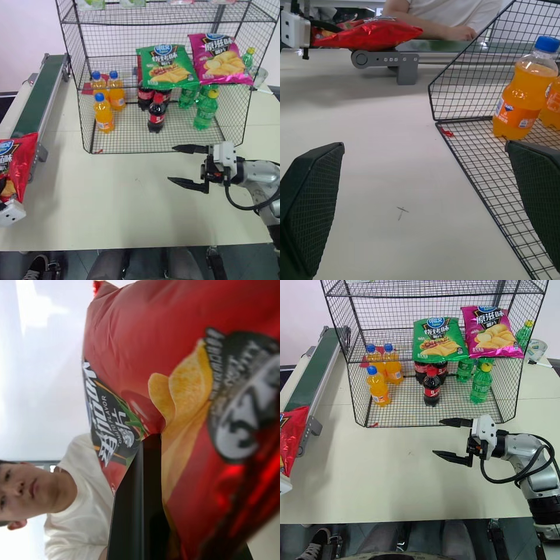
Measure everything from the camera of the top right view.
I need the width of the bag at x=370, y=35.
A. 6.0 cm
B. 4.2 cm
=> A. 6.0 cm
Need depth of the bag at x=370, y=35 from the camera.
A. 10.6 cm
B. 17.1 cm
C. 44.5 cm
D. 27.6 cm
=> C. 44.5 cm
